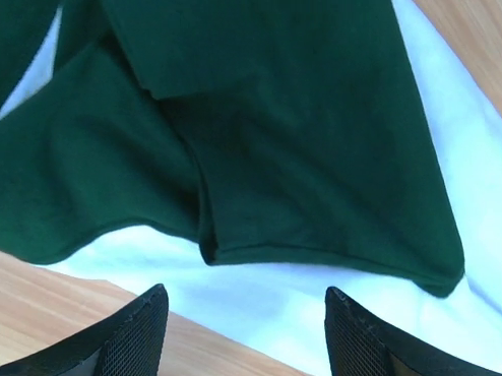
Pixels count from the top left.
**Question:** If the gripper moves 1 inch in the direction it points, is it still short of the white fabric seen at column 501, row 321, or not? True or false?
**Answer:** true

**Question:** In which lateral direction, left or right, does the white fabric seen at column 501, row 321 sit relative to the gripper?
**Answer:** right

